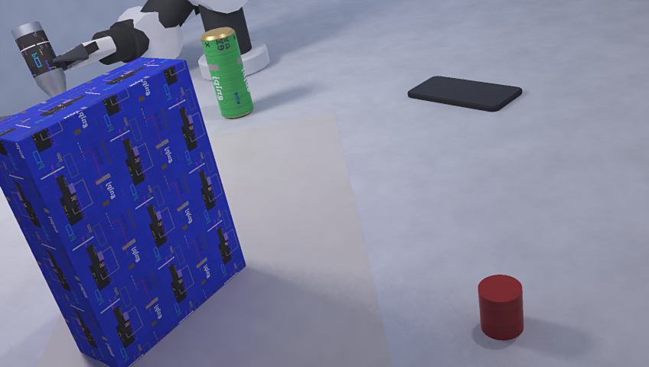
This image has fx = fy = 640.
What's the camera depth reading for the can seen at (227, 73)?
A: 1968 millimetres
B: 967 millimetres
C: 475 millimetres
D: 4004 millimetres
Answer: B
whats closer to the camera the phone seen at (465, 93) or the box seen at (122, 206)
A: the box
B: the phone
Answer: A
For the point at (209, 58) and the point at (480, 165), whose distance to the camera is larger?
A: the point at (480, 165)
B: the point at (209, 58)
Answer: B
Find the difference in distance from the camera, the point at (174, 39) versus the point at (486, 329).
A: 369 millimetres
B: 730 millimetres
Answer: B
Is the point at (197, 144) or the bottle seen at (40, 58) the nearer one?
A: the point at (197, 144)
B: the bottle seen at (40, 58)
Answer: A
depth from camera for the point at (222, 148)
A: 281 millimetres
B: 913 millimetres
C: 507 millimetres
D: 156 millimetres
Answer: B
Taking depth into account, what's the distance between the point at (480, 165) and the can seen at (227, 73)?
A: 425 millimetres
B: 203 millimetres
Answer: A
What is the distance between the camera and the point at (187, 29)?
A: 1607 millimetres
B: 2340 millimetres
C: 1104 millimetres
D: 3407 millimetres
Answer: A
